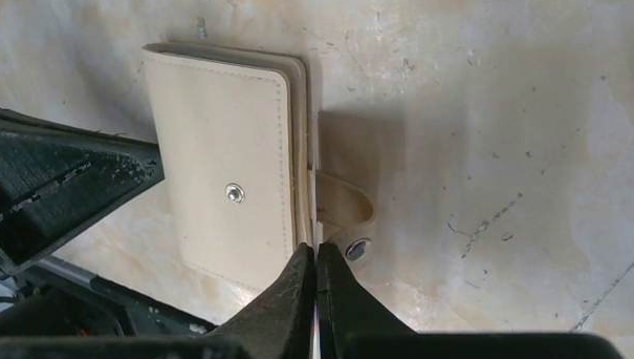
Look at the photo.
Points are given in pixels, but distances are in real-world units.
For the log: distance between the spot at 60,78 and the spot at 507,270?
26.0 cm
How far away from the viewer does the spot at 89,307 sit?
36.1 cm
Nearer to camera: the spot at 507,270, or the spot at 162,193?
the spot at 507,270
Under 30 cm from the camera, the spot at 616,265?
yes
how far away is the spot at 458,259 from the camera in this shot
15.4 cm
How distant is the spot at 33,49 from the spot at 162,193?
12.1 cm
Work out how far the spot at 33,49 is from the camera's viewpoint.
27.3 cm
